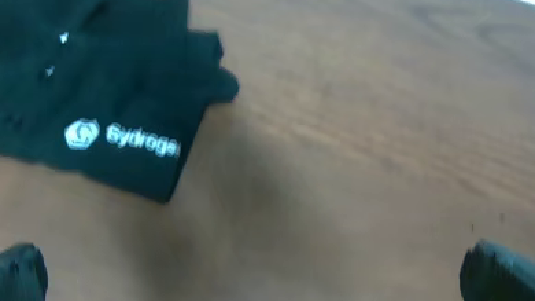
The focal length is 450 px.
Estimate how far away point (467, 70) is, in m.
0.538
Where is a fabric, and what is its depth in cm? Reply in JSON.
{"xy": [77, 88], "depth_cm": 36.6}
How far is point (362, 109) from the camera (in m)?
0.470
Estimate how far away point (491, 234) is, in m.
0.418
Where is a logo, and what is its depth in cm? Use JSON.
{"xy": [135, 138], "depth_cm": 34.8}
